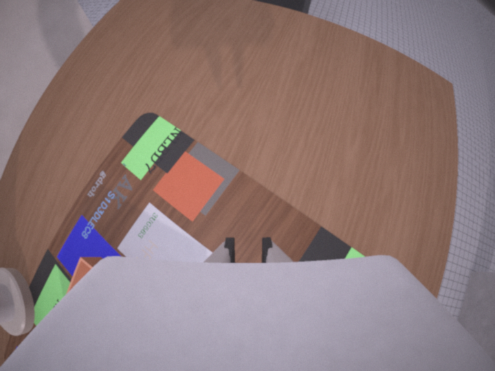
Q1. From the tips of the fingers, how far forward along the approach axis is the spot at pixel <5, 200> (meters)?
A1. 0.086 meters

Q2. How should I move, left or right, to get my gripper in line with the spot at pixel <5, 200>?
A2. Left

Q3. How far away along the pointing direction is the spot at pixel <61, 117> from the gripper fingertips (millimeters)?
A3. 140 millimeters

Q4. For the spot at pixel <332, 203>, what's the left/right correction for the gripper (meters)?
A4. Right: 0.081 meters

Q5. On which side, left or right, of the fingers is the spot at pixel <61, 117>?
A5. Left

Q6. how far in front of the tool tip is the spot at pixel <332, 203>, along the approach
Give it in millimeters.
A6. 90 millimeters

